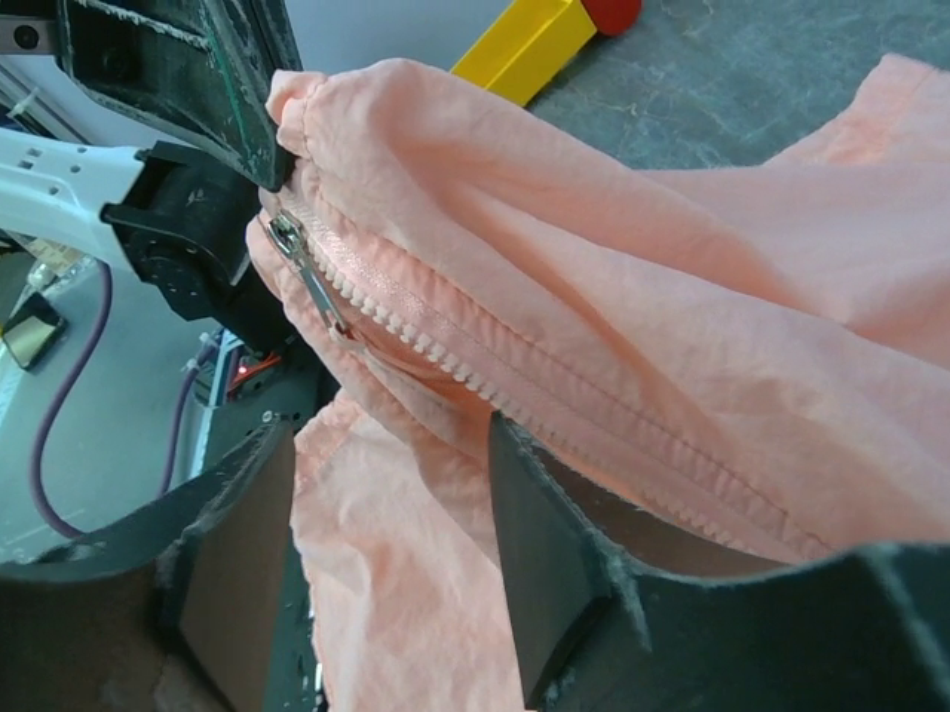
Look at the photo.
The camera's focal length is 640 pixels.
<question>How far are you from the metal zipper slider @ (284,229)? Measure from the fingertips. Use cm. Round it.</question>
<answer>5</answer>
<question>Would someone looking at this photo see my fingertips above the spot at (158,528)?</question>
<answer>yes</answer>
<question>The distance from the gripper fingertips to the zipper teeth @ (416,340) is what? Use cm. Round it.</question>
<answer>3</answer>
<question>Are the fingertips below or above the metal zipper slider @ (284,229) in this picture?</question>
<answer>below</answer>
